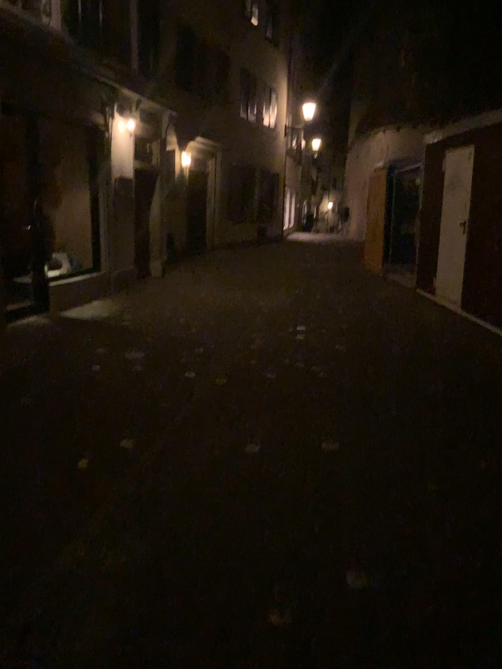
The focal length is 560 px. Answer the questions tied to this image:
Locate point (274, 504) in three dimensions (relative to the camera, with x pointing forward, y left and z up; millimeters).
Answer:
(2672, -118, -849)

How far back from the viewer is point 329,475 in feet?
9.64

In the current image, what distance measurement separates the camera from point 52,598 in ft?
6.82

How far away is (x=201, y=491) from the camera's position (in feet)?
9.18

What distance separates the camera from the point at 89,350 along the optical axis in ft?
16.1

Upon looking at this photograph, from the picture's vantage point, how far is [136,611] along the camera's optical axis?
2.01 metres

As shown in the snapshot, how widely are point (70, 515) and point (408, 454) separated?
183cm

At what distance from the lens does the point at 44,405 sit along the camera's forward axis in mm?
3719

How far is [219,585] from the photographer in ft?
7.05

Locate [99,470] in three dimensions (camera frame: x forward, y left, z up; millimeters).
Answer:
(2975, 803, -764)

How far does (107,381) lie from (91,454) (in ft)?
3.83

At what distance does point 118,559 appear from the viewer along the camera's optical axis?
229cm

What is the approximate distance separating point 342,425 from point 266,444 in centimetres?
56

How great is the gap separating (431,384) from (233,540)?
8.14ft

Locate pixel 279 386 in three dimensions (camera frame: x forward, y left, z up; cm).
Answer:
(430, -23, -46)

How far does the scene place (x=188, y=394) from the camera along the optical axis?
13.5 feet
